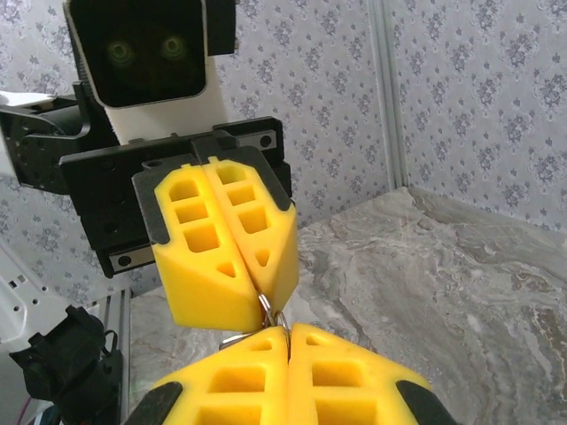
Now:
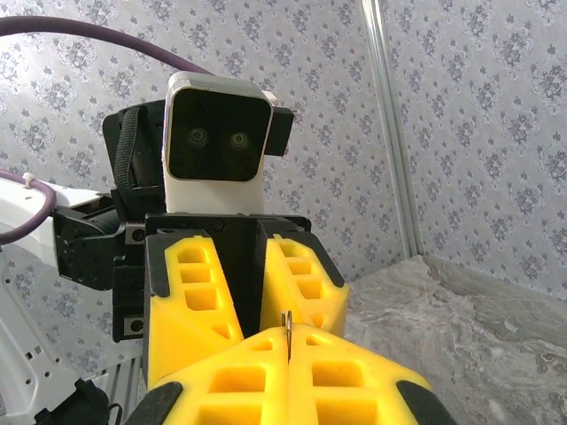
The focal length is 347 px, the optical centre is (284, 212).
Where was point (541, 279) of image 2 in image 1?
[521, 206]
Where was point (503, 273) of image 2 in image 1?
[485, 202]
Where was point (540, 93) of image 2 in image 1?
[546, 8]
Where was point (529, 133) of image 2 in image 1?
[528, 55]
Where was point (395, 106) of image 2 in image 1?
[387, 28]
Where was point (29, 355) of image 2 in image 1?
[13, 284]
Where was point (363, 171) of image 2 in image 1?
[352, 100]
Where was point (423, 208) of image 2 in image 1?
[410, 139]
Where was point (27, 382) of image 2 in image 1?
[15, 308]
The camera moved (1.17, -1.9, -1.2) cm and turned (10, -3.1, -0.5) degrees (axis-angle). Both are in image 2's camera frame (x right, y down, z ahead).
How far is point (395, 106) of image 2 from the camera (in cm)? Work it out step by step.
Same point in image 1: (387, 28)
Lens distortion: small
Without the rotation = (387, 28) rotated by (-10, 3.1, 0.5) degrees = (401, 98)
Disparity in y = 98 − 106 = -8 px, too small to triangulate
Estimated depth ≈ 85.6 cm
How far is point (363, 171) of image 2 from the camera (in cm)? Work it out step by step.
Same point in image 1: (352, 100)
Lens distortion: small
Without the rotation = (352, 100) rotated by (-10, 3.1, 0.5) degrees = (369, 164)
Disparity in y = 164 − 171 = -7 px, too small to triangulate
Estimated depth ≈ 87.9 cm
